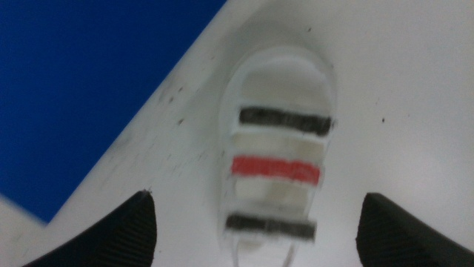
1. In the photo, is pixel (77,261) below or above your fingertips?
below
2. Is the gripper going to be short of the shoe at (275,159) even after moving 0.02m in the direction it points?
yes
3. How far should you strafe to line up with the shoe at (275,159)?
right by 1.0cm
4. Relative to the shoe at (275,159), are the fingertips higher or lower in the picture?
lower
